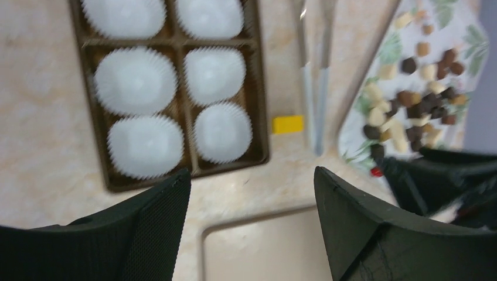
> Pulling the dark chocolate at 377,148 toward the side edge of the photo it's closest to: left or right?
right
> For the dark chocolate at 377,148 to be kept by the crop, which half of the frame should be trimmed off, left or right?
left
